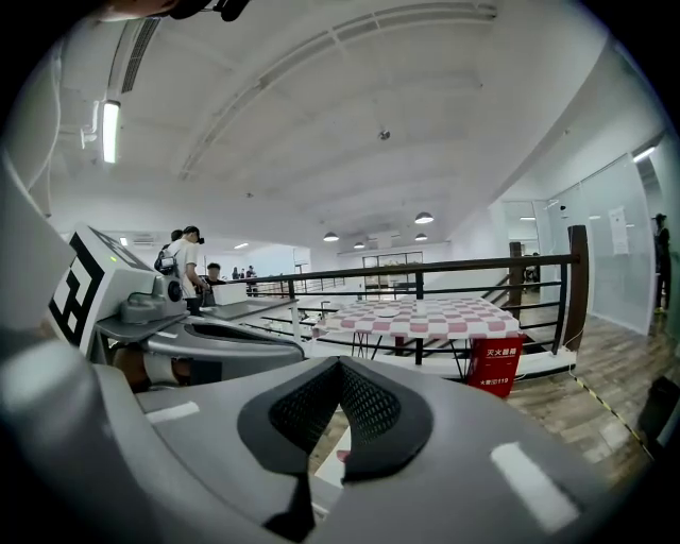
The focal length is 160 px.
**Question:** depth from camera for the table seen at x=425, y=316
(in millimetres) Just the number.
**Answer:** 780

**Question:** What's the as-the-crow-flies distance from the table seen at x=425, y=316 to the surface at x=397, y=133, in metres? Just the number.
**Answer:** 3.456

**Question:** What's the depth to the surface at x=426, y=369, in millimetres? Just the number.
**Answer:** 1204

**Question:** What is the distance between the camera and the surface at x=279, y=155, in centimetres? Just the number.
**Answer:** 280.6

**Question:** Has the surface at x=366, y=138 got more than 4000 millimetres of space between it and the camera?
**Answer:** No

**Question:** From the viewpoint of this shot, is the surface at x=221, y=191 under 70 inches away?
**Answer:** No

